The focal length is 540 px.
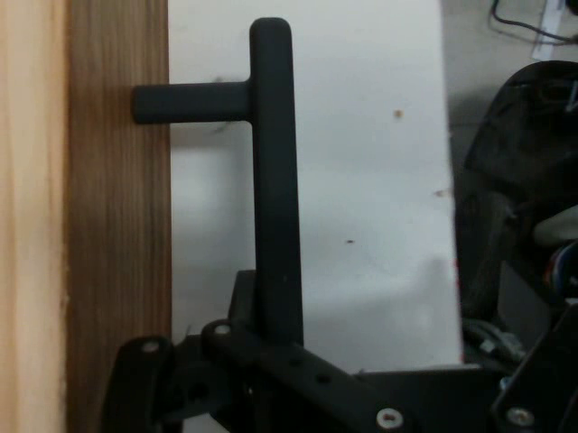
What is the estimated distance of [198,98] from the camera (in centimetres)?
18.2

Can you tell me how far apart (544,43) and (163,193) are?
699 mm

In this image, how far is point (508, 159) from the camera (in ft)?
2.034

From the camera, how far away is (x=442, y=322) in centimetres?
23.2

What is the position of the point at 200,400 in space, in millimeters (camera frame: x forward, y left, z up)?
(125, 20, -42)

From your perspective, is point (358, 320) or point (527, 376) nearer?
point (527, 376)

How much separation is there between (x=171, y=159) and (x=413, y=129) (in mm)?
109

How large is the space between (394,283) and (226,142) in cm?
9.7

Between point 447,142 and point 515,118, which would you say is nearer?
point 447,142

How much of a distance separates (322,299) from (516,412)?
144 mm

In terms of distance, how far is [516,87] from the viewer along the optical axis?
0.625 meters

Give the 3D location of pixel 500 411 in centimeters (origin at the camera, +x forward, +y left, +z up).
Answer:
(9.4, -3.6, -3.3)

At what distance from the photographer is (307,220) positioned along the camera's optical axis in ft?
0.790

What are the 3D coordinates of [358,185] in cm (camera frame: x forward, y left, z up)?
(24.2, -3.1, 1.4)

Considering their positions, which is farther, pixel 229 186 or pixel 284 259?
pixel 229 186

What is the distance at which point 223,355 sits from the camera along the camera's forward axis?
4.94 inches

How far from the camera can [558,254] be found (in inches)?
22.12

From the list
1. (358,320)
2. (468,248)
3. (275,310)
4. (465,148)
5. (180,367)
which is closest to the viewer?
(180,367)

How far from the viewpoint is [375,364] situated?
0.758ft

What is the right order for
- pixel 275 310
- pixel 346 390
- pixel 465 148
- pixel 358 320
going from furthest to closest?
pixel 465 148 > pixel 358 320 > pixel 275 310 > pixel 346 390

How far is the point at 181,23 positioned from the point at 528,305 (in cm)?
19.2

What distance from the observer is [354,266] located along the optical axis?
0.777 ft

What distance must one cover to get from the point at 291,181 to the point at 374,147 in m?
0.089
